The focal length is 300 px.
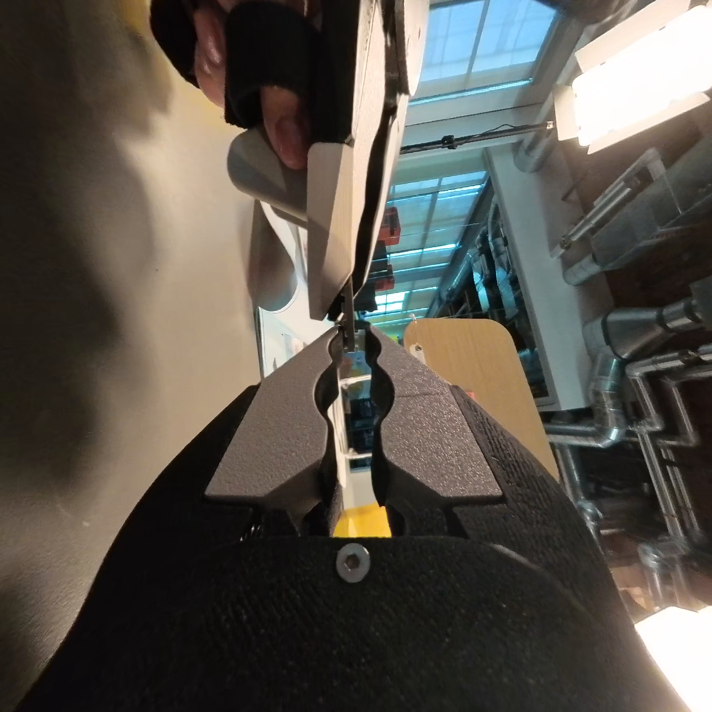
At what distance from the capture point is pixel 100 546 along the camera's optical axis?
8.2cm

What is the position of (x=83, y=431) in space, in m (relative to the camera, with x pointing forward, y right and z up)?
(0.082, -0.075, -0.021)

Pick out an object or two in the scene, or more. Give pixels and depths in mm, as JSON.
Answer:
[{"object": "plate", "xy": [348, 327], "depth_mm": 133}]

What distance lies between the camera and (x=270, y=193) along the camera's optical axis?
4.64 inches

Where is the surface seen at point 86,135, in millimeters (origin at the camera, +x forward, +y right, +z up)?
(95, -86, 71)

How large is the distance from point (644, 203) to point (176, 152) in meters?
2.897

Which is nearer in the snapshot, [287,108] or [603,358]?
[287,108]

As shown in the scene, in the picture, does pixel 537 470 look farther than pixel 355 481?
No

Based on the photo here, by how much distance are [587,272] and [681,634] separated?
292.0 centimetres

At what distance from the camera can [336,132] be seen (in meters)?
0.095

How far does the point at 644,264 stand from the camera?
2.713 m

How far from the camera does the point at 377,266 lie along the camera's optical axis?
15.971ft

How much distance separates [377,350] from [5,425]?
100 millimetres

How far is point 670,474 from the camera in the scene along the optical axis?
239.7 cm

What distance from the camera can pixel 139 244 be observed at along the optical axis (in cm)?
11.3

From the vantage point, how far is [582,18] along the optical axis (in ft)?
0.388

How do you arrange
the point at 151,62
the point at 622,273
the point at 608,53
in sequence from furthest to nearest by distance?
the point at 622,273 > the point at 608,53 > the point at 151,62

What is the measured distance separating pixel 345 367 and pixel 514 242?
2399 millimetres
